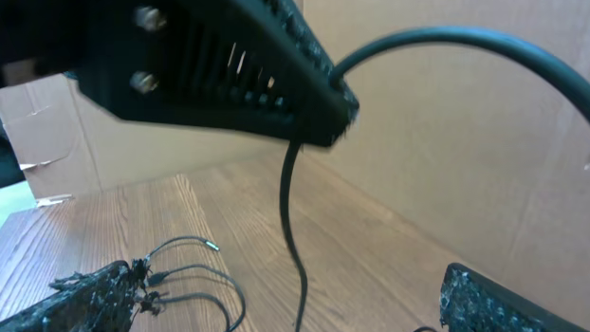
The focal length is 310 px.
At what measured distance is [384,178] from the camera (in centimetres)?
71.1

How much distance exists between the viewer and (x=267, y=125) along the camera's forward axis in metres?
0.10

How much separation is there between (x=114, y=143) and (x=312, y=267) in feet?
2.14

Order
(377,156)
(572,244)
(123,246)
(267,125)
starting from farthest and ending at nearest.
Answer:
(377,156), (123,246), (572,244), (267,125)

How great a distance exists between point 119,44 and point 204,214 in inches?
26.51

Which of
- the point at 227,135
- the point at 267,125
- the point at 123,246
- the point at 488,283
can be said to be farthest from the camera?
the point at 227,135

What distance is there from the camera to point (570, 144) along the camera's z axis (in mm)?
377

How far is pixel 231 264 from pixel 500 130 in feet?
1.61

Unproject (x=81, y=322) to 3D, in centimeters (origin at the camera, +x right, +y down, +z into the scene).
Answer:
(-4.9, 3.6, 6.9)

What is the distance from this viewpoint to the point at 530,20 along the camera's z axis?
0.39 m

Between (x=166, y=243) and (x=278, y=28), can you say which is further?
(x=166, y=243)

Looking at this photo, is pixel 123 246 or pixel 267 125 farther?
pixel 123 246

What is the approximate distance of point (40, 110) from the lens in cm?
73.8

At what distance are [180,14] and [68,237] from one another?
0.77 metres

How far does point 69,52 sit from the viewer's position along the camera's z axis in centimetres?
9.4

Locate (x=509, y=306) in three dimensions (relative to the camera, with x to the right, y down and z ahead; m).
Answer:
(0.047, 0.031, 0.067)

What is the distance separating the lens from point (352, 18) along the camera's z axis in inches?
27.80

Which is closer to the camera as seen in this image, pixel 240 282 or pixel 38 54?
pixel 38 54

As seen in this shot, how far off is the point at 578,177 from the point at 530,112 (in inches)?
3.84

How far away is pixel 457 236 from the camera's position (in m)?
0.56

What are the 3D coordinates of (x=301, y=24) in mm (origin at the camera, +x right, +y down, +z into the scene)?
(2, -43, 93)

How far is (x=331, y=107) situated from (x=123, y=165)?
0.93 m

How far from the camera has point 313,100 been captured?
93 millimetres
